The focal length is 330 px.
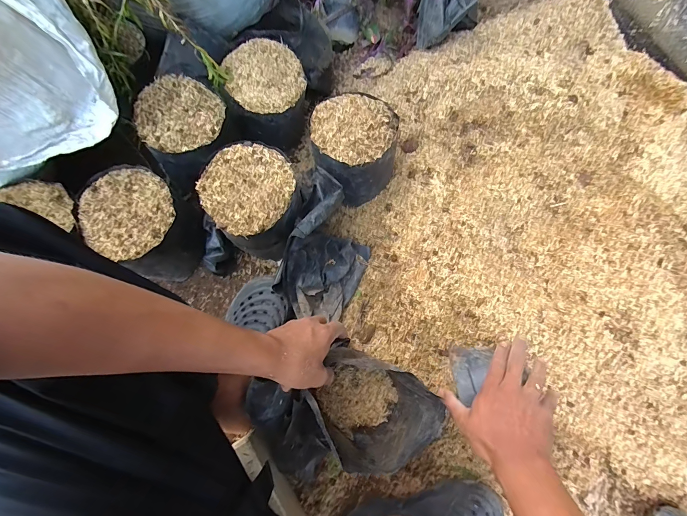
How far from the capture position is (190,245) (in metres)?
0.627

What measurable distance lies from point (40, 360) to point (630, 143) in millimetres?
962

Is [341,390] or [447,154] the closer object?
[341,390]

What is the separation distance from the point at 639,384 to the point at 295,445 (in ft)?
2.076

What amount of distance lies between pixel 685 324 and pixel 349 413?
2.027 ft

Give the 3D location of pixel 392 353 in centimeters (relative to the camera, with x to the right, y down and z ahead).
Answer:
(9.0, 17.6, 61.1)

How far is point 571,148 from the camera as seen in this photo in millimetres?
714

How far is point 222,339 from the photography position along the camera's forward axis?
0.963 feet

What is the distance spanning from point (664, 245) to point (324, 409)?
2.280 feet

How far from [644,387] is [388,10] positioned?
3.508 feet

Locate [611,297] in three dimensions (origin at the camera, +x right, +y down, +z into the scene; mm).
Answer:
(505, 75, 624)

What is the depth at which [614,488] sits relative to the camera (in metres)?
0.609

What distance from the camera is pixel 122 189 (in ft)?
1.814

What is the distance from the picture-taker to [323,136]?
59.5cm

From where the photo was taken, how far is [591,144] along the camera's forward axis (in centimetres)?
70.4

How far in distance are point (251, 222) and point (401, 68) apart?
539 mm

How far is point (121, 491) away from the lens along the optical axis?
29.3 cm

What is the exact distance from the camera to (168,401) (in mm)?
318

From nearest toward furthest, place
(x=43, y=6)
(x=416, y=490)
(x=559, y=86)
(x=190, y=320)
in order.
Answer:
(x=190, y=320) → (x=43, y=6) → (x=416, y=490) → (x=559, y=86)

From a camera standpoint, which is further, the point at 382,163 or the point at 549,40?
the point at 549,40

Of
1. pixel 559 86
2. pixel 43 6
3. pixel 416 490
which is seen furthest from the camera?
pixel 559 86

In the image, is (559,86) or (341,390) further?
(559,86)

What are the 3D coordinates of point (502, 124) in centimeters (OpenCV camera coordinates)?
(34.3, -28.8, 71.3)
